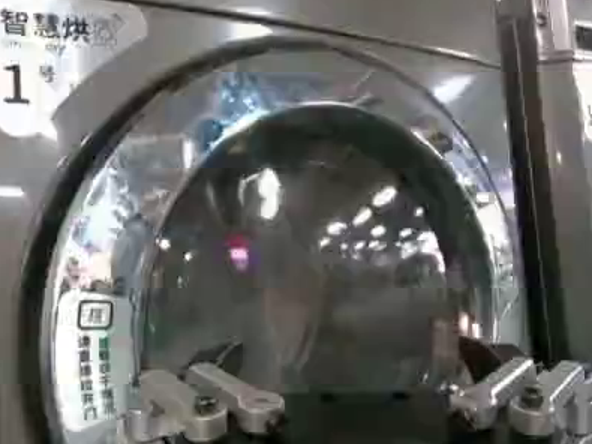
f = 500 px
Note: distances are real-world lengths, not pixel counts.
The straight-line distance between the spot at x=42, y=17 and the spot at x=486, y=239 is fifty-one centimetres.
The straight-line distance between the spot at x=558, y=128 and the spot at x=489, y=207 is twenty-one centimetres.
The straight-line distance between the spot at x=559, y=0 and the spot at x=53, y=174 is seventy-three centimetres.
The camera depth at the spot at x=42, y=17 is forty-one centimetres.
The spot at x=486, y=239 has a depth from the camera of sixty centimetres.
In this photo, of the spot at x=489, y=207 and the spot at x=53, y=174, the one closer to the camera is the spot at x=53, y=174.
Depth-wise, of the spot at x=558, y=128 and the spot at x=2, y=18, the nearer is the spot at x=2, y=18.
